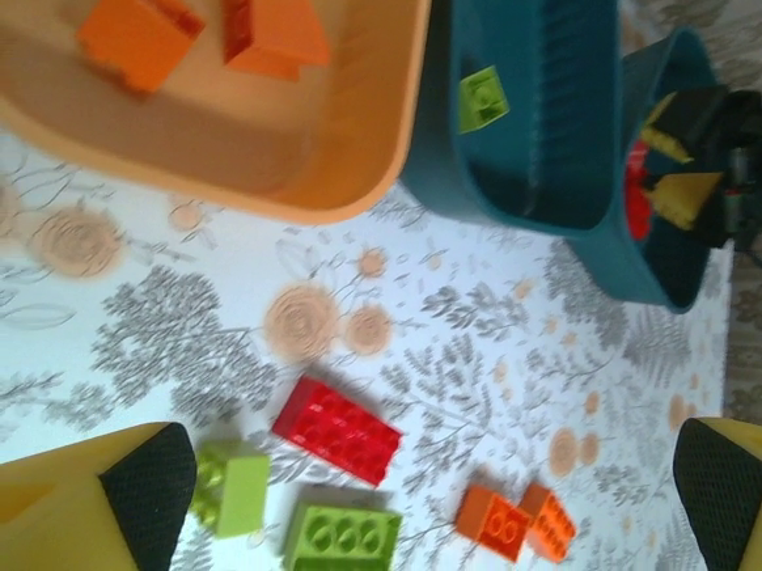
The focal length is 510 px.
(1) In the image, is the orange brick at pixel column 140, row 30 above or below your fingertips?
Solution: Above.
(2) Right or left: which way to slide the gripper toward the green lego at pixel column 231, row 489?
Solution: left
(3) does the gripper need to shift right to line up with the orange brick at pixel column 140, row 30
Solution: No.
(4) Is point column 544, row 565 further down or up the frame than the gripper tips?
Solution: Down.
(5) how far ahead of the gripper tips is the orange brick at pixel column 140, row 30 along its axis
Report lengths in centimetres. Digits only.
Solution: 13.7
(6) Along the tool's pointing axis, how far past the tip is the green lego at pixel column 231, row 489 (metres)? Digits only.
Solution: 0.075
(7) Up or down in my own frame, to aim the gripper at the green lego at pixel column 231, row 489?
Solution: down
